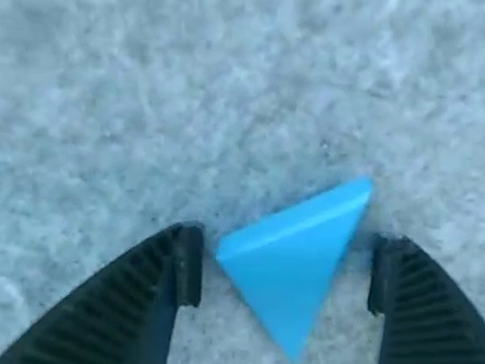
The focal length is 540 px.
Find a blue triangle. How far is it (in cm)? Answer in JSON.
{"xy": [297, 258], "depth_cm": 10.9}
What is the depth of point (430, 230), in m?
0.11
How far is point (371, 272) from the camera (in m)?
0.12
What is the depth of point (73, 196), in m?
0.11
